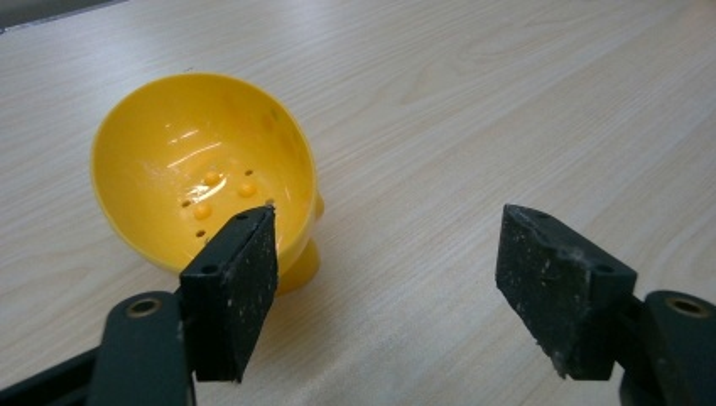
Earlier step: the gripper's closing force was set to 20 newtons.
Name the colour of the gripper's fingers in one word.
Black

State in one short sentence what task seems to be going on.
The gripper seems to be getting ready to pick up the bowl.

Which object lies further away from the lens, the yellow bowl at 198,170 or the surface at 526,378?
The yellow bowl at 198,170

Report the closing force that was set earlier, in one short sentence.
The closing force was set to 20 newtons.

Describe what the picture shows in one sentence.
A yellow bowl with small holes in its bottom sits on a light wood-grain table, with the two open black fingers of a gripper in front of it.

